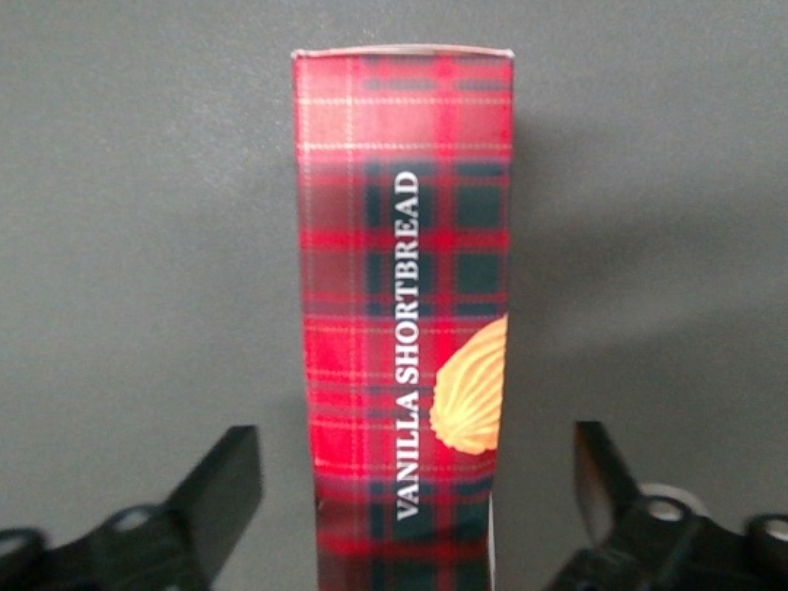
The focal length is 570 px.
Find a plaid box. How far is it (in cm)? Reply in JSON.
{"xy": [387, 116], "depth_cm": 10.2}
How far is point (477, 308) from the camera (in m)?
0.109
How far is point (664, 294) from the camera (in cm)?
20.6
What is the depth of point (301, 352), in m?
0.210
